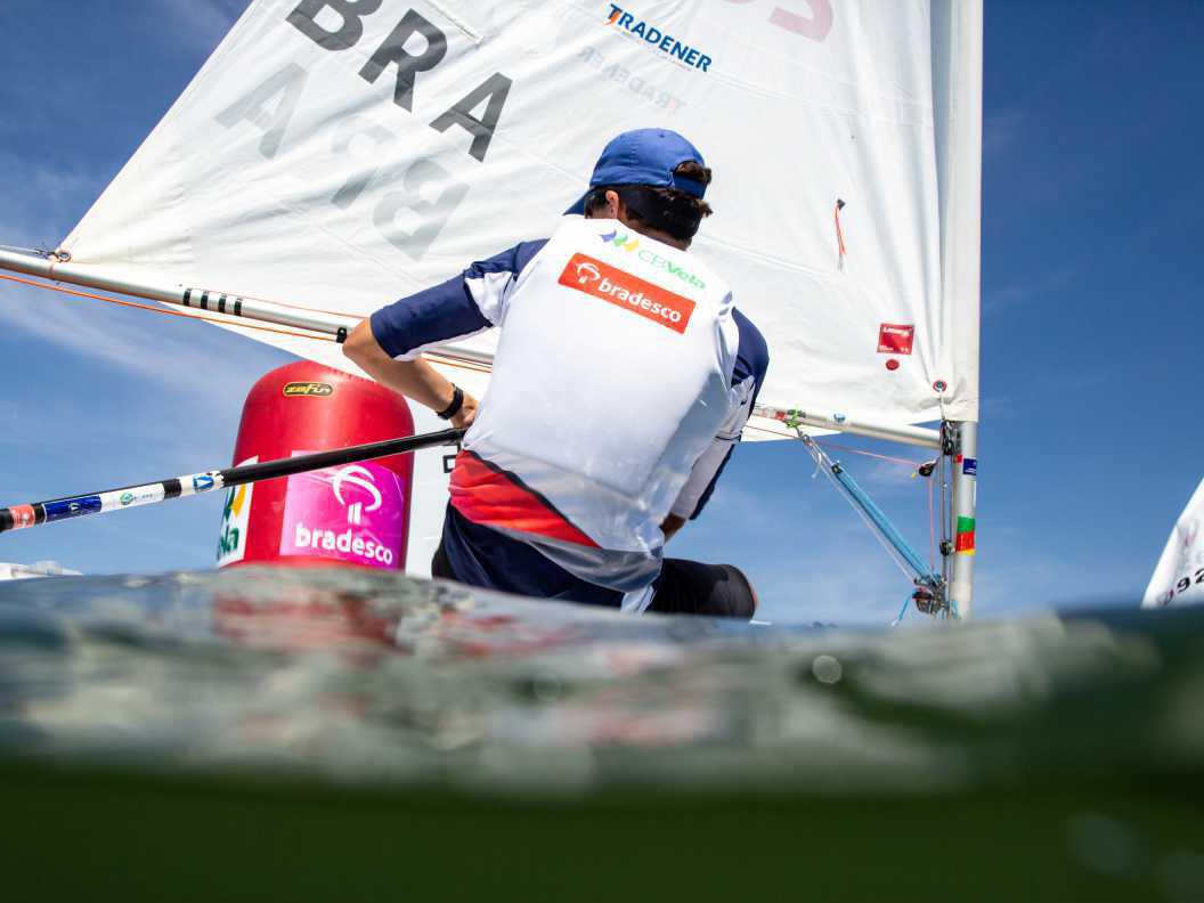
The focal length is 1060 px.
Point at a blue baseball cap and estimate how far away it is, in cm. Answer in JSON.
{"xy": [643, 163], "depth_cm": 191.6}
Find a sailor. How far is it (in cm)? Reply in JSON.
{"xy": [587, 391], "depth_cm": 167.9}
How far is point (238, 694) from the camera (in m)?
0.92
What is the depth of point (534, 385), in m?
1.71
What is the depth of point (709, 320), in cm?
174.0
